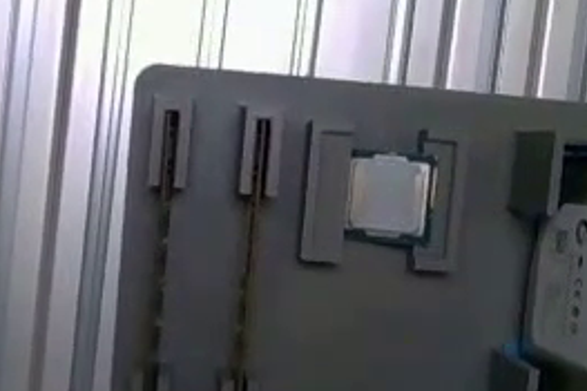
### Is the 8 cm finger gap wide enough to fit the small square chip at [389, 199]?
yes

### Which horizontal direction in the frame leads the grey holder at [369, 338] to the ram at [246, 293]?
left

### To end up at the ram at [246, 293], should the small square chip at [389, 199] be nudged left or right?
left

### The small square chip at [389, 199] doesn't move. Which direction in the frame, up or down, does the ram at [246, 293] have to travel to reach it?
up

